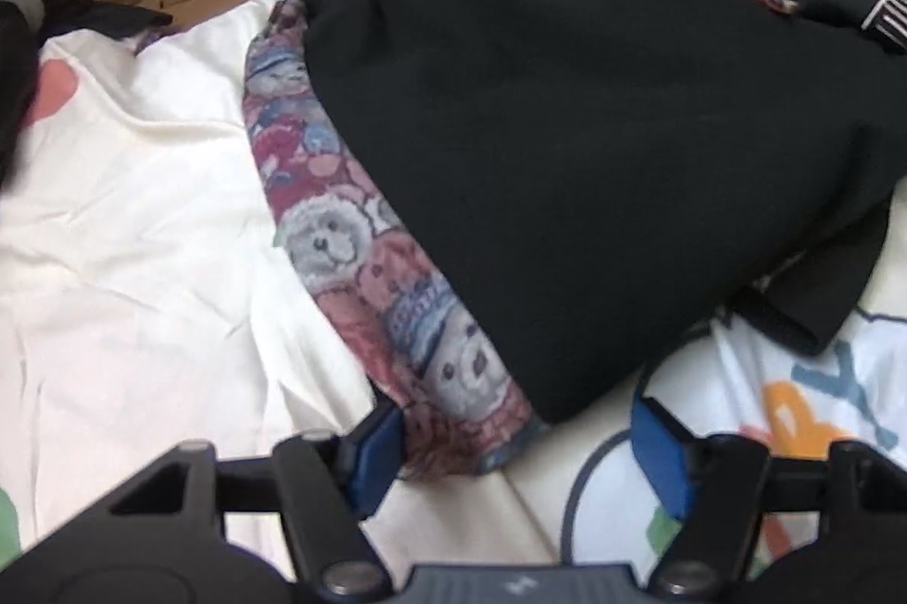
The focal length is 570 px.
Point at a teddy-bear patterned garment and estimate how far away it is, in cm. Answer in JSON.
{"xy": [373, 271], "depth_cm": 16.3}
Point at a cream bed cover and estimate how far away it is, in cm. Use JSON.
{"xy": [127, 210], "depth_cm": 23.2}
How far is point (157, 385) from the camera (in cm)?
17.4
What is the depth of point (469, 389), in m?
0.155
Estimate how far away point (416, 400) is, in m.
0.144
